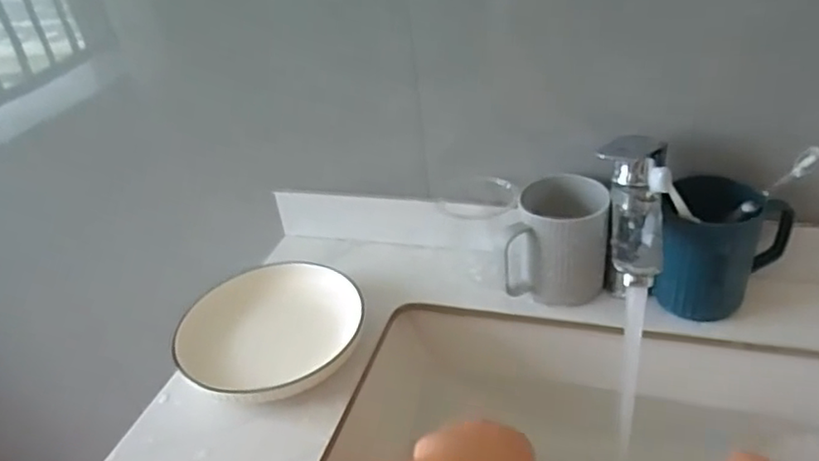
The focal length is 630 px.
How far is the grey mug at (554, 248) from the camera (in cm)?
60.7
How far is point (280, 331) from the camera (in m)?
0.56
